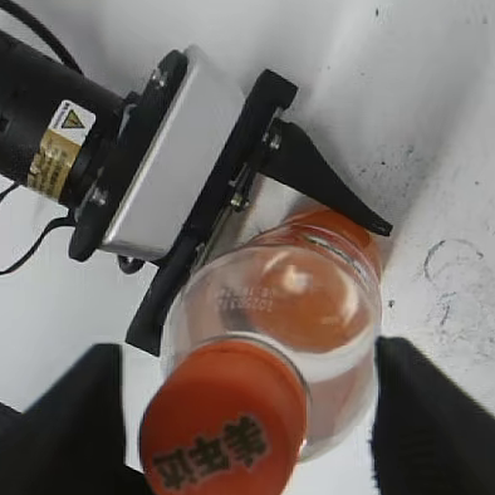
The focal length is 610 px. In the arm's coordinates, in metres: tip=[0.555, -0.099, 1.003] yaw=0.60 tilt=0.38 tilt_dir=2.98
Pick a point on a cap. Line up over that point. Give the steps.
Cap: at (223, 432)
Where the gripper would land: (249, 390)
Offset right in the picture ~ 0.001 m
Offset up in the picture ~ -0.001 m
Picture right, in the arm's axes = (cos(yaw), sin(yaw)) = (cos(0.60), sin(0.60)) = (0.825, 0.565)
Picture up, in the arm's axes = (-sin(yaw), cos(yaw)) = (-0.565, 0.825)
Move = offset right * picture right + offset up * picture up = 0.001 * (0.825, 0.565) + (-0.001) * (-0.565, 0.825) = (0.001, 0.000) m
Target = tip + move = (0.555, -0.099) + (0.001, 0.000) = (0.556, -0.099) m
Length of the move = sqrt(0.001**2 + 0.000**2) = 0.001 m
Lined up before the move (within 0.02 m)? 0.001 < 0.02, so yes
